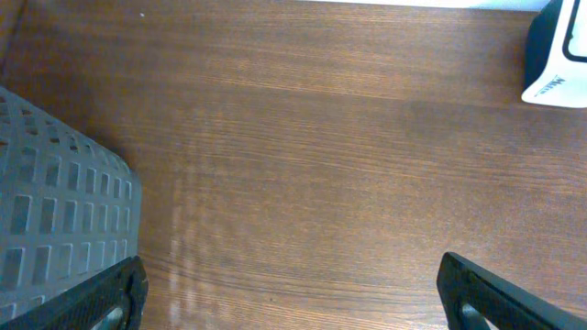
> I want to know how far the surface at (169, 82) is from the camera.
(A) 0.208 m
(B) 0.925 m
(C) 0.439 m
C
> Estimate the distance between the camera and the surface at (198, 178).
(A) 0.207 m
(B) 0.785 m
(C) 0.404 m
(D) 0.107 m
C
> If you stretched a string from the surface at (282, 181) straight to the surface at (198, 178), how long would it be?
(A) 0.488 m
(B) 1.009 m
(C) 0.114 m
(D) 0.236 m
C
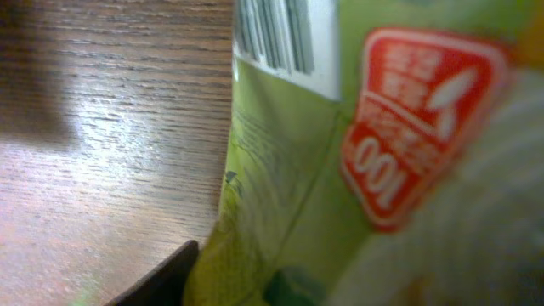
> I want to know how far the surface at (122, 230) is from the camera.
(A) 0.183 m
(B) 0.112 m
B
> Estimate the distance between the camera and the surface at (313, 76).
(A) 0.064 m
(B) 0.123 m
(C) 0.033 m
A
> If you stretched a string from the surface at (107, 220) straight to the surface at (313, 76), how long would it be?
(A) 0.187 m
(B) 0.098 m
B
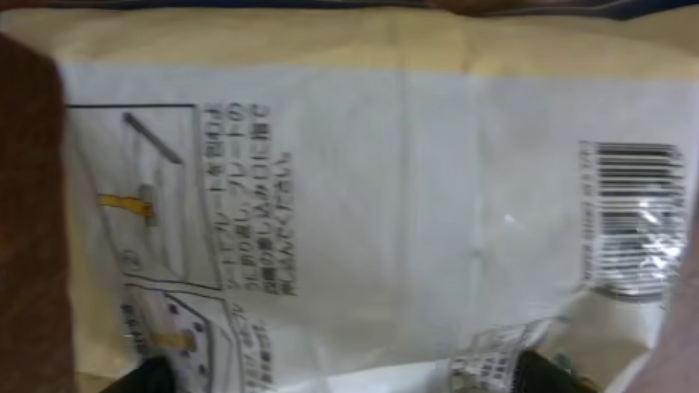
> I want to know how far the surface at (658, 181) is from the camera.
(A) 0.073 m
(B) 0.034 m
A
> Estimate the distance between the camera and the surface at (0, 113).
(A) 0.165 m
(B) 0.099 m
B
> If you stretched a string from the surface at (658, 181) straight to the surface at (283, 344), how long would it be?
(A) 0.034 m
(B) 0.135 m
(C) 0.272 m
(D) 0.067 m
D
